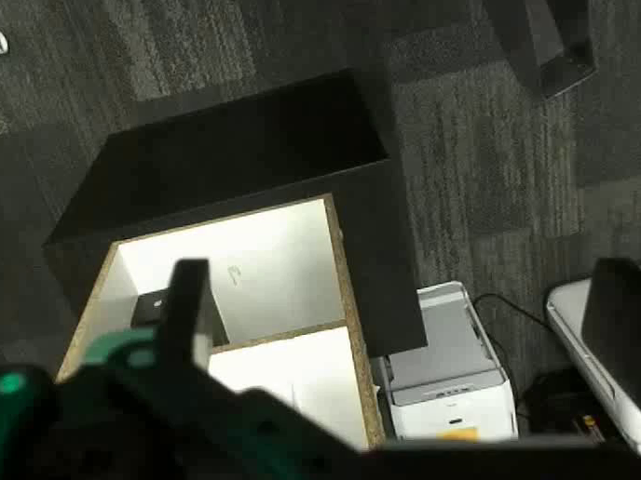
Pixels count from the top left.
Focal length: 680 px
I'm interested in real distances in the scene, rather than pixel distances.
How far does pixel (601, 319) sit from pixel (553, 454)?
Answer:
71 millimetres
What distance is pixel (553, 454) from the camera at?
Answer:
96 millimetres
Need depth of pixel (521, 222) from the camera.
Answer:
1346 millimetres
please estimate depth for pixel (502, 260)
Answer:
1384 millimetres
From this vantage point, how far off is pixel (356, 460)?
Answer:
81 millimetres
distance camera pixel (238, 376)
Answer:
632 millimetres
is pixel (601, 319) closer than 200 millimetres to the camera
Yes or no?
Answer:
Yes
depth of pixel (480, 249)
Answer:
1370 millimetres
